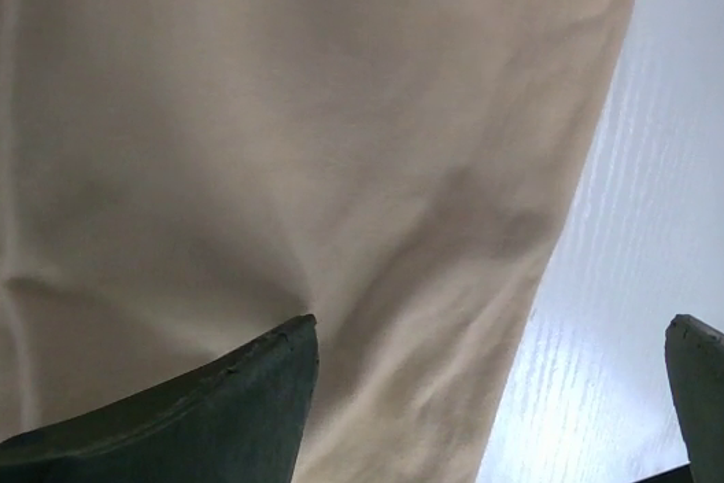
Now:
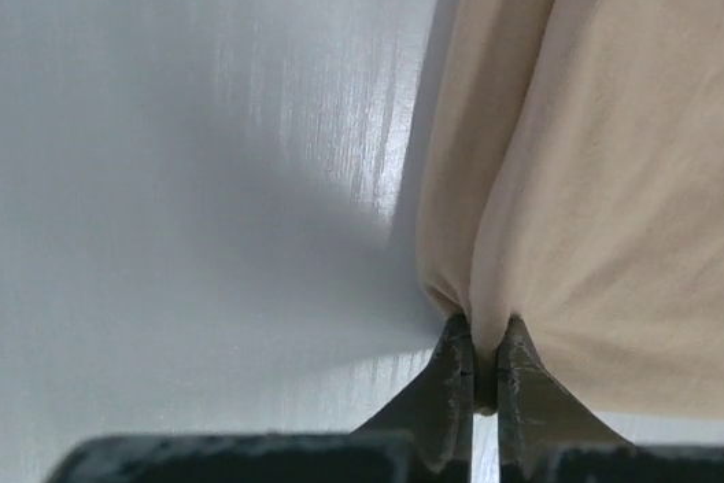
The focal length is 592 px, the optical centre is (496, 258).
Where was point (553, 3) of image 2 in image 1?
out of view
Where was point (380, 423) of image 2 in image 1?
on the gripper
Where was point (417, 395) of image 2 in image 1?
on the gripper
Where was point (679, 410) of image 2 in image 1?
out of view
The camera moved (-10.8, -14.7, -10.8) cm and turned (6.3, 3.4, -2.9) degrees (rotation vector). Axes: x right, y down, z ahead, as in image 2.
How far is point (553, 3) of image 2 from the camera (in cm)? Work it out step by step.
In image 1: out of view, so can't triangulate
Depth by eye ≈ 13.0 cm
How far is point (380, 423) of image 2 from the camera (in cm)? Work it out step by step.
In image 1: it moves with the camera, so can't triangulate
Depth by eye ≈ 8.3 cm
